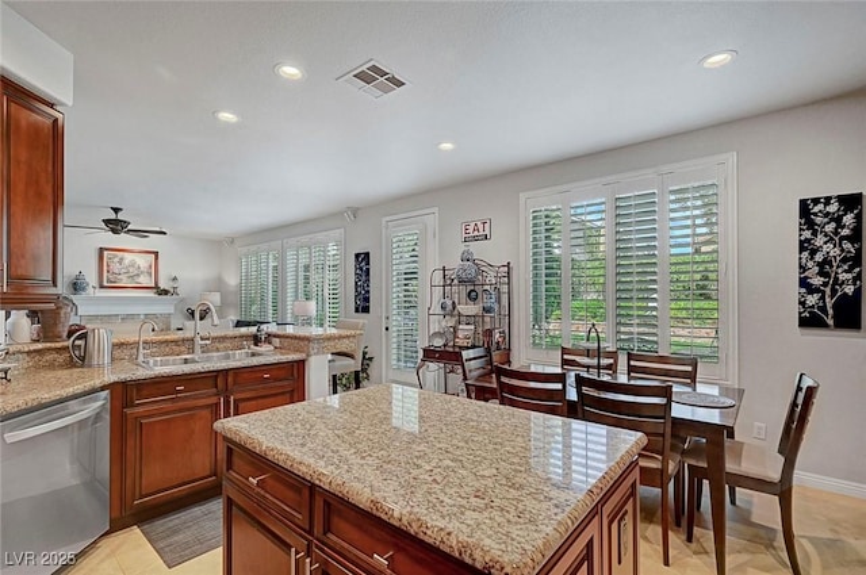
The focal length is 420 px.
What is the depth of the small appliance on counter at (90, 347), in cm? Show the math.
Endpoints: (68, 347), (112, 347)
Physical size: about 27.6 cm
Size in the image = 112 - 68 = 44 px
Depth = focal length * physical size / size in the image = 420 * 27.6 / 44 = 263.5 cm
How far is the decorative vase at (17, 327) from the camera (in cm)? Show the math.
Endpoints: (17, 310), (17, 343)
Physical size: about 20.9 cm
Size in the image = 343 - 310 = 33 px
Depth = focal length * physical size / size in the image = 420 * 20.9 / 33 = 266.0 cm
